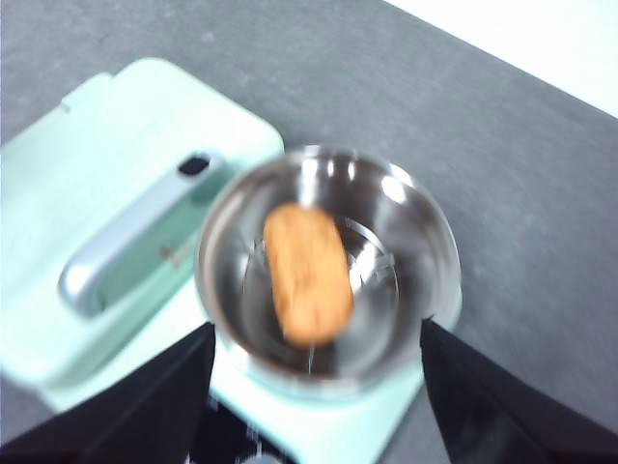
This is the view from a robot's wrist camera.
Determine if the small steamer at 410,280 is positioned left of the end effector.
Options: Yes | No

No

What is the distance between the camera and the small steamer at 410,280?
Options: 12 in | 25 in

12 in

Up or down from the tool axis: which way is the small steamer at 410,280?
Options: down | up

down

